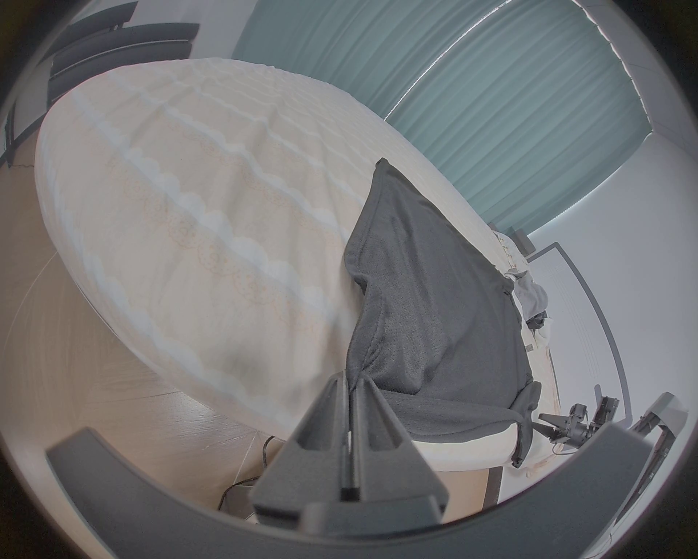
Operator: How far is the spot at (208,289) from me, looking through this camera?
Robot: I'd say 9.1 cm.
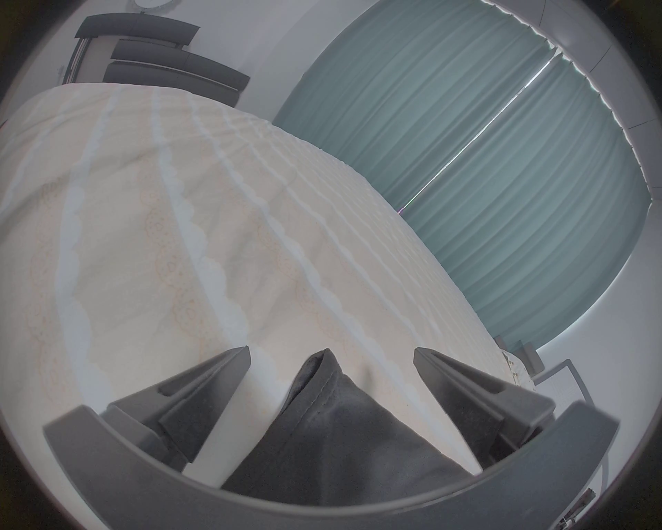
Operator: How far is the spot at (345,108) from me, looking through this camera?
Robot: I'd say 123.3 cm.
